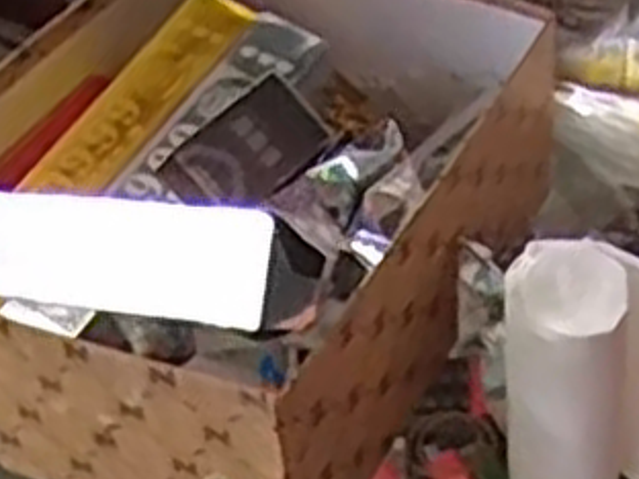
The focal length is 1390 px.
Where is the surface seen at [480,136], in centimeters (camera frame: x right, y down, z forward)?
(7.4, -4.7, 63.7)

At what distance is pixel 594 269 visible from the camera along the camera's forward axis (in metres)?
0.540

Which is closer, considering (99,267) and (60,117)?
(99,267)

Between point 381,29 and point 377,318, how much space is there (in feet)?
0.749

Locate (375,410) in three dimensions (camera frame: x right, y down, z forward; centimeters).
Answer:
(2.4, 7.2, 58.9)

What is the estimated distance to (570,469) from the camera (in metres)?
0.562

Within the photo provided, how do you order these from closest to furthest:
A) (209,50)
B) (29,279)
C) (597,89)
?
(29,279) < (209,50) < (597,89)

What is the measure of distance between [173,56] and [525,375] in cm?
25.2

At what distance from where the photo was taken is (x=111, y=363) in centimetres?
53.8

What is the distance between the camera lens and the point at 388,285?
22.81 inches

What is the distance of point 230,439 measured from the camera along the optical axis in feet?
1.760

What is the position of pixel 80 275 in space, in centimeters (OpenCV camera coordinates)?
(-9.1, 1.4, 53.6)

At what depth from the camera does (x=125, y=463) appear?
1.913ft

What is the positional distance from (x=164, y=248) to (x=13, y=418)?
5.32 inches

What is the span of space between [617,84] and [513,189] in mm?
162

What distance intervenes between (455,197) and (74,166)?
182mm

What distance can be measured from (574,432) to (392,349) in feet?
0.294

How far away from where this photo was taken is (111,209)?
20.68 inches

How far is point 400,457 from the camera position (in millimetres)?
890

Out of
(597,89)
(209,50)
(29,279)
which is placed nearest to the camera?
(29,279)

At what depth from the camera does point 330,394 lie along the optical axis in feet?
1.808

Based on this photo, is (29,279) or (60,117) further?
(60,117)
